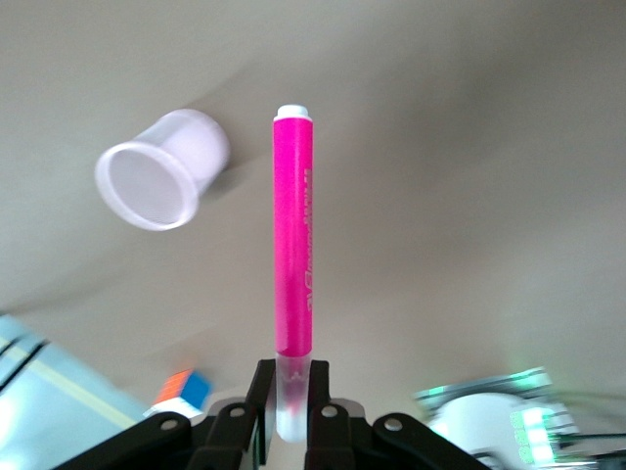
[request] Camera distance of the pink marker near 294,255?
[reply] It's 13.9 centimeters away.
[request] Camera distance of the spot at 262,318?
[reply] It's 58.0 centimeters away.
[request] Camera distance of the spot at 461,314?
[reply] It's 50.8 centimeters away.
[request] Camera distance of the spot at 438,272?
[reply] It's 47.0 centimeters away.
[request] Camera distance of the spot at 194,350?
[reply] It's 66.6 centimeters away.
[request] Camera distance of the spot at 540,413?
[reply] It's 57.4 centimeters away.
